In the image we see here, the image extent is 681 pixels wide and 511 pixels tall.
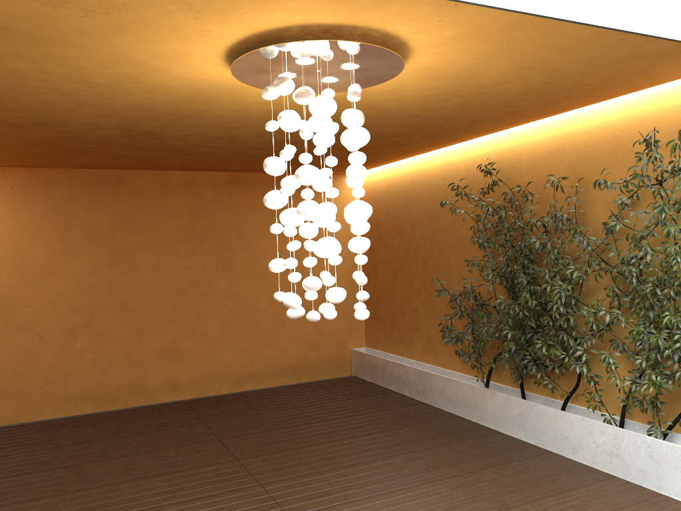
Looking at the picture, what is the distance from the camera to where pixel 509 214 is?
6.00 metres

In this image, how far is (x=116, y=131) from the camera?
17.0 feet

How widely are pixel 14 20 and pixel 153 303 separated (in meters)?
5.22

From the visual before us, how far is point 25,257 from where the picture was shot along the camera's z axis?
695cm

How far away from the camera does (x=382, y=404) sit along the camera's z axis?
7.08 m

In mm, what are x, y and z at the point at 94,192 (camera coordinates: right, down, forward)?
(-3044, -776, 7286)

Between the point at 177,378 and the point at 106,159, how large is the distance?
9.64 feet

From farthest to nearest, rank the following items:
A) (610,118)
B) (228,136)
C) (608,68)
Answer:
(228,136)
(610,118)
(608,68)

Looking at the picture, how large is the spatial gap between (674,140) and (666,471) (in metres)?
2.37

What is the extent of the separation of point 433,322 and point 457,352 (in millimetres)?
1074

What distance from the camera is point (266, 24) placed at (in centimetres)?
289

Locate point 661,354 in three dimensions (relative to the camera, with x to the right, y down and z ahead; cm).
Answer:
(230, 71, 423)

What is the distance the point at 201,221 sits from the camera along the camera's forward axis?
7.86 m

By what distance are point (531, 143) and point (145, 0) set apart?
4.12 metres

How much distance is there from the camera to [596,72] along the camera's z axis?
395cm

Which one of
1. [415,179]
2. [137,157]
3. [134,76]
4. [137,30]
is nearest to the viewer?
[137,30]

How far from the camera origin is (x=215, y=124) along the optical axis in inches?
199

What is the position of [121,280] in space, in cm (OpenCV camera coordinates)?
(-276, 31, 742)

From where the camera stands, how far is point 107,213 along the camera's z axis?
7.35 metres

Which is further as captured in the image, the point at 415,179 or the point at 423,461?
the point at 415,179

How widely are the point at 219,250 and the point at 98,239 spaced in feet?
4.96

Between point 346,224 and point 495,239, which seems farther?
point 346,224

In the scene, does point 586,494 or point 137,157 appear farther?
point 137,157
